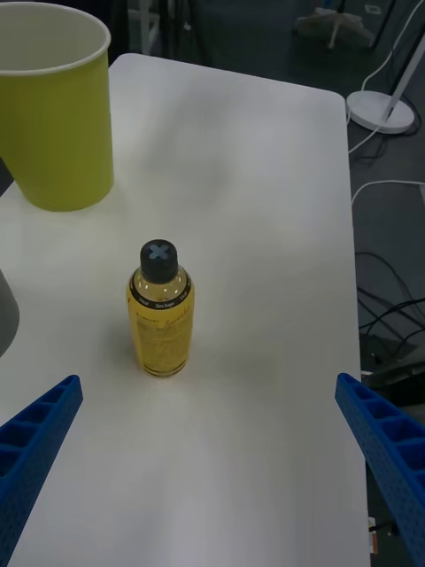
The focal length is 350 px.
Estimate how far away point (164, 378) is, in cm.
43.0
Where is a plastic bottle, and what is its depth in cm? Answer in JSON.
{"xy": [161, 314], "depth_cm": 30.2}
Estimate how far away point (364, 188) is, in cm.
189.0
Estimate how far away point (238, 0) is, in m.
3.447
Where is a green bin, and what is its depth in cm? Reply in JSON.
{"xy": [58, 134], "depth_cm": 45.6}
